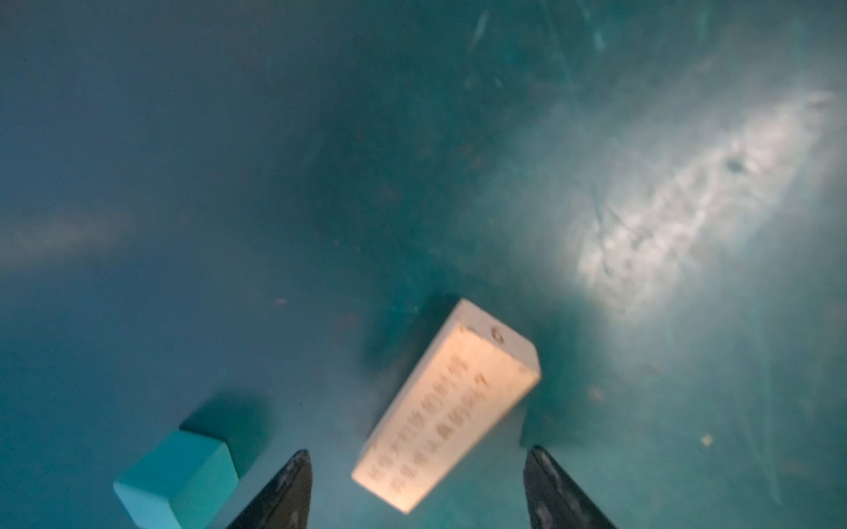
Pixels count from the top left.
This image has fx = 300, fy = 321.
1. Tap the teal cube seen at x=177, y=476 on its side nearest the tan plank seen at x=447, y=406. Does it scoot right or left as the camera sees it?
left
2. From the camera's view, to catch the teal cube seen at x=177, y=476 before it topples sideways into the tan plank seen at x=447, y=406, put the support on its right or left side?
right
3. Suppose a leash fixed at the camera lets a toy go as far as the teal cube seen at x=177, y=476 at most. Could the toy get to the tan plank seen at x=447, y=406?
yes
